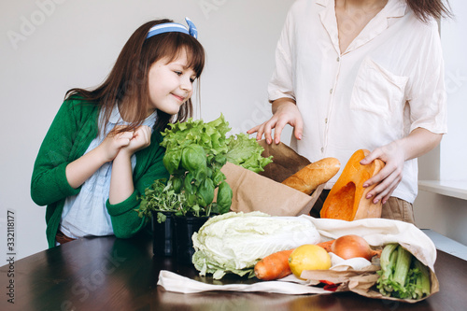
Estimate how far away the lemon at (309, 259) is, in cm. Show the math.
Edge pixels: (289, 266), (328, 253)
Real size ≈ 6.6 cm
Size in pixels = √((328 - 289)² + (266 - 253)²) = 41 px
Focal length ≈ 440 px
Depth = focal length × real size / size in pixels = 440 × 6.6 / 41 = 70.8 cm
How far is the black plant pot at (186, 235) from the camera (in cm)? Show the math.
Edge pixels: (188, 216), (188, 265)
Real size ≈ 9.5 cm
Size in pixels = 265 - 216 = 49 px
Depth = focal length × real size / size in pixels = 440 × 9.5 / 49 = 85.3 cm
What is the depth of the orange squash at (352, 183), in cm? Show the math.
Edge pixels: (359, 149), (359, 219)
Real size ≈ 17.3 cm
Size in pixels = 219 - 149 = 70 px
Depth = focal length × real size / size in pixels = 440 × 17.3 / 70 = 108.7 cm
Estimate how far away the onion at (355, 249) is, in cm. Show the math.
Edge pixels: (331, 249), (380, 252)
Real size ≈ 8.1 cm
Size in pixels = √((380 - 331)² + (252 - 249)²) = 49 px
Depth = focal length × real size / size in pixels = 440 × 8.1 / 49 = 72.7 cm
